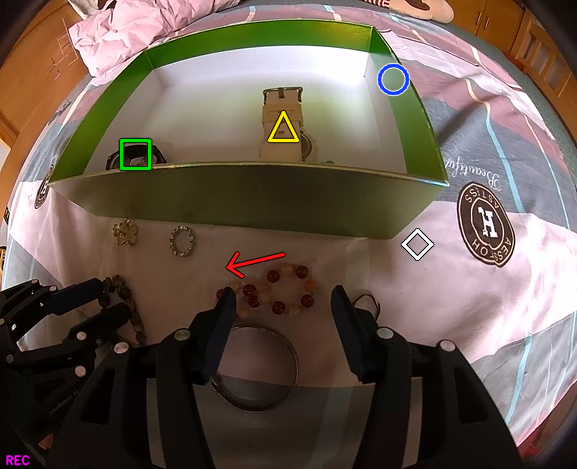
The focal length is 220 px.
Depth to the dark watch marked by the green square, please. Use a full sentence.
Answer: From where the picture was taken, the dark watch marked by the green square is about 16.7 cm away.
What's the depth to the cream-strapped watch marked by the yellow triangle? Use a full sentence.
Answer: Looking through the camera, the cream-strapped watch marked by the yellow triangle is about 10.8 cm away.
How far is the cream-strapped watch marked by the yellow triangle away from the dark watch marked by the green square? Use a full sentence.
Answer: The distance of the cream-strapped watch marked by the yellow triangle from the dark watch marked by the green square is about 15.4 cm.
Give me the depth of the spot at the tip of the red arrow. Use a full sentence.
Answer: The camera sees the spot at the tip of the red arrow at a depth of 14.3 cm.
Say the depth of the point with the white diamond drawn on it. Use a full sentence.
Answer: The depth of the point with the white diamond drawn on it is 13.8 cm.
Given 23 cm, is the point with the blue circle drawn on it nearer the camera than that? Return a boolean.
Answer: true
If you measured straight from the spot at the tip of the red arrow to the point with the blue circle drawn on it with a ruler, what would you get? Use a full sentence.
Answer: Measured in 3D, the distance from the spot at the tip of the red arrow to the point with the blue circle drawn on it is 18.1 cm.
